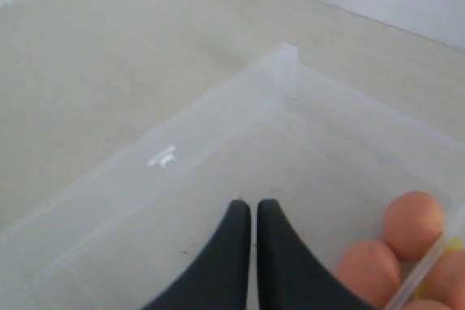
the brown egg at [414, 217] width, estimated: 1.9 in
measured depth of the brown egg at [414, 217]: 11.5 in
